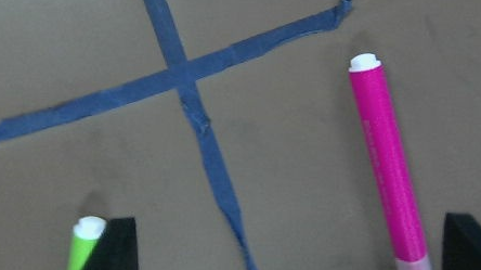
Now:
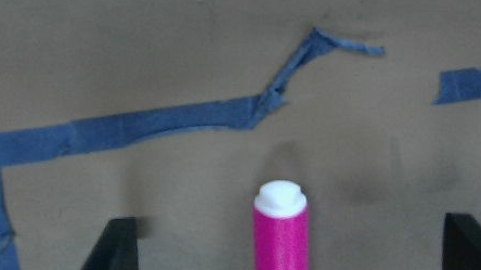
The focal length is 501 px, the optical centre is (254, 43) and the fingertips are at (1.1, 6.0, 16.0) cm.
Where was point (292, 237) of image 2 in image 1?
[377, 84]
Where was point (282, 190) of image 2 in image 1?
[364, 58]
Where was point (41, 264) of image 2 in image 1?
[229, 135]
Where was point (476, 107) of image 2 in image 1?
out of view
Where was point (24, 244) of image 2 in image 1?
[216, 125]
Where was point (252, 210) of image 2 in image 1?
[349, 74]
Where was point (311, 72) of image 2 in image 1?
out of view
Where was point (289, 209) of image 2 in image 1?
[371, 66]
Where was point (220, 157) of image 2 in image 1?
[321, 50]
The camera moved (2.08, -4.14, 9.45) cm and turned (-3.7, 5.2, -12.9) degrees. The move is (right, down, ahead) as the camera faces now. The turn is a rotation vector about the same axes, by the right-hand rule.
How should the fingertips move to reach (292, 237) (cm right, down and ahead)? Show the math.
Same point in image 1: (377, 84)
Lens distortion: small
With the camera's turn undone = (377, 84) rotated by (3.7, -5.2, 12.9) degrees = (321, 72)
Shift in y = 72 - 237 = -165 px
Pixels from centre = 72 - 43 = 29 px
Depth = (focal length * move down - pixels from centre * move ahead) / shift = (501 * (-4.14) - 29 * 9.45) / (-165) = (-2074.14 - 274.05) / (-165) = -2348.19 / (-165) = 14.2 cm
Right of the camera = (x - centre x) * depth / focal length = (292 - 254) * 14.2 / 501 = 1.1 cm
Down from the camera = (y - centre y) * depth / focal length = (237 - 43) * 14.2 / 501 = 5.5 cm
From the fingertips = (right, down, depth) - fingertips = (1.1, 5.5, 14.2) - (1.1, 6.0, 16.0) = (0.0, -0.5, -1.8) cm
Between the fingers? yes
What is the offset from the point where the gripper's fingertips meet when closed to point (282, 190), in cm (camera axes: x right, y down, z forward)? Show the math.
Same point in image 1: (364, 58)
Lens distortion: small
With the camera's turn undone = (364, 58) rotated by (3.7, -5.2, 12.9) degrees = (315, 45)
Shift in y = 45 - 190 = -145 px
Pixels from centre = 45 - 43 = 2 px
Depth = (focal length * move down - pixels from centre * move ahead) / shift = (501 * (-4.14) - 2 * 9.45) / (-145) = (-2074.14 - 18.9) / (-145) = -2093.04 / (-145) = 14.4 cm
Right of the camera = (x - centre x) * depth / focal length = (282 - 254) * 14.4 / 501 = 0.8 cm
Down from the camera = (y - centre y) * depth / focal length = (190 - 43) * 14.4 / 501 = 4.2 cm
From the fingertips = (right, down, depth) - fingertips = (0.8, 4.2, 14.4) - (1.1, 6.0, 16.0) = (-0.3, -1.8, -1.6) cm
Between the fingers? no
